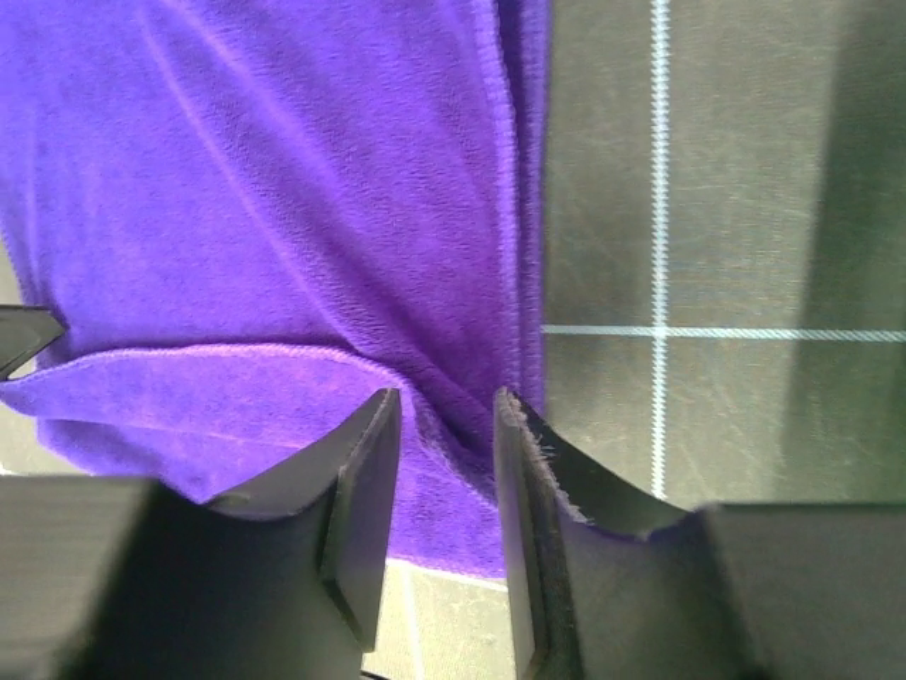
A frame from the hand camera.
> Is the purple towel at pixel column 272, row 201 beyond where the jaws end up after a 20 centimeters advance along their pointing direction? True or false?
False.
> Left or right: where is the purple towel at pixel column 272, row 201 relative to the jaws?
left
